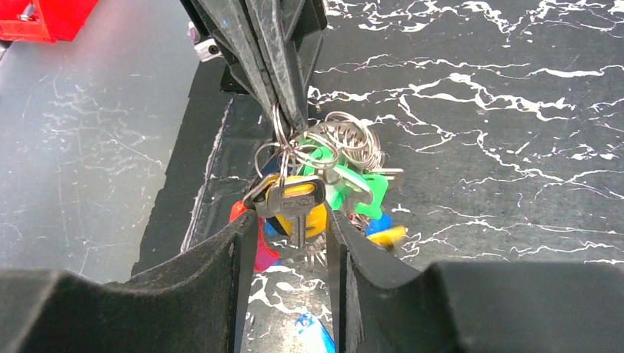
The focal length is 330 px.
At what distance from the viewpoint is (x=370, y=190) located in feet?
0.546

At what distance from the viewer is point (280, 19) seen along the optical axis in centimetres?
13.0

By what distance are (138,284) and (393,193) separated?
27.4 centimetres

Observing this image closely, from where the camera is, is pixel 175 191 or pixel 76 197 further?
pixel 76 197

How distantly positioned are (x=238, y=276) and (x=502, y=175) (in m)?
0.279

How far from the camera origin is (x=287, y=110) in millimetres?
132

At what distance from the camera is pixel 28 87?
0.494 meters

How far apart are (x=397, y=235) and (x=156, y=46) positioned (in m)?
0.419

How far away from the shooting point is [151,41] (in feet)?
1.564

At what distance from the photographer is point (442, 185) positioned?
1.018 ft

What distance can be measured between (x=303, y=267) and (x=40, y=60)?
21.30 inches

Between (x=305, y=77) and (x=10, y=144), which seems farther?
(x=10, y=144)

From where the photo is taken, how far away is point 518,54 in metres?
0.351

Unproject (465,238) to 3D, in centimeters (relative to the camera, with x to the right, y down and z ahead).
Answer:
(13.3, 5.4, 28.8)

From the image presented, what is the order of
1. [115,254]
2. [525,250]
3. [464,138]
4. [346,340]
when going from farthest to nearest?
[115,254], [464,138], [525,250], [346,340]

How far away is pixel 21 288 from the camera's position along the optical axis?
0.032m

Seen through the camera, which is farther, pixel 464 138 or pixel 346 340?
pixel 464 138

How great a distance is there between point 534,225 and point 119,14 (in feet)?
2.045

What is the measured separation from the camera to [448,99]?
346 millimetres

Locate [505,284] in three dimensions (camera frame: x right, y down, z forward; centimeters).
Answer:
(1.9, 1.1, 3.3)

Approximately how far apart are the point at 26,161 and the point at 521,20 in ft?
2.068

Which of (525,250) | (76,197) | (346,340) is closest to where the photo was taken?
(346,340)

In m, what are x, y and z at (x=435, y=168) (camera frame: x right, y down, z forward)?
(0.118, -0.008, 0.318)
